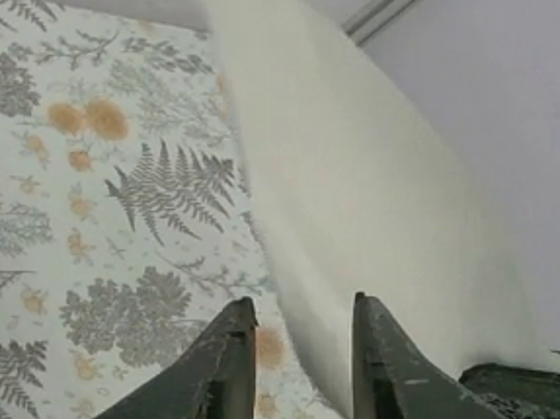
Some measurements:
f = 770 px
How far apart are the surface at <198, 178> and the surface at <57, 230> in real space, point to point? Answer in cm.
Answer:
Roughly 16.6 cm in a straight line.
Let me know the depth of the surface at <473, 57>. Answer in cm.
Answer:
I'd estimate 88.1 cm.
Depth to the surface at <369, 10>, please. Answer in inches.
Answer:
Depth: 37.2 in.
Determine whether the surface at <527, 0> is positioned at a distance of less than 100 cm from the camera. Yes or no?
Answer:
Yes.
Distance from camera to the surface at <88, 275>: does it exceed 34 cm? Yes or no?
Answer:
Yes.
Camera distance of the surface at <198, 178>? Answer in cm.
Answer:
Around 70.8 cm.
